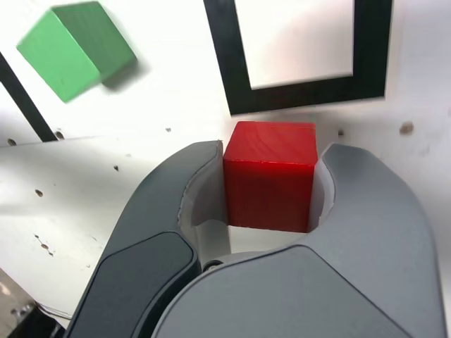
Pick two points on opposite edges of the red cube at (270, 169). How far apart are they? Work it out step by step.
Actual size ≈ 5.0 cm
Edge pixels: (269, 229), (271, 122)
Size in pixels = sqrt((271 - 269)^2 + (229 - 122)^2) = 107 px
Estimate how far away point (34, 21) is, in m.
0.19
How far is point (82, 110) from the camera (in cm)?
22.6
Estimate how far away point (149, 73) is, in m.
0.19
